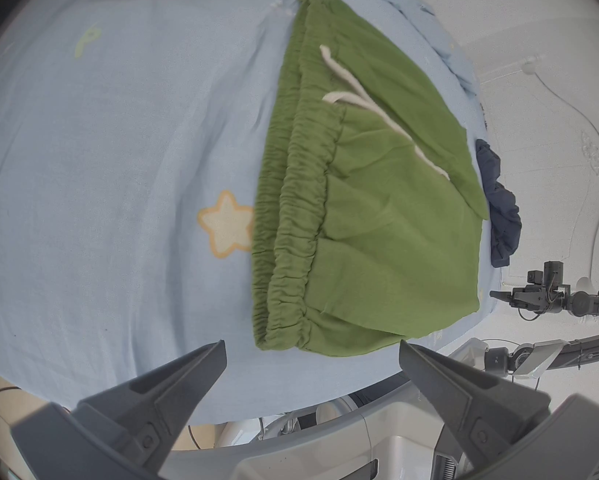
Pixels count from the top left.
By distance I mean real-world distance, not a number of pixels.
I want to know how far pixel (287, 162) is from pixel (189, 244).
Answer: 7.0 cm.
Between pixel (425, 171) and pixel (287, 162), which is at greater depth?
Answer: Pixel (425, 171).
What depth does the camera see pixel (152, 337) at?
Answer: 8.0 cm.
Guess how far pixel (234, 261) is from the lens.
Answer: 10.6 cm.
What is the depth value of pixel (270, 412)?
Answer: 10.7 cm.
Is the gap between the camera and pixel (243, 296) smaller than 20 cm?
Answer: Yep.
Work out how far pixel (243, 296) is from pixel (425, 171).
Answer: 19.2 cm.
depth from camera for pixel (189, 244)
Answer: 9.5 cm.
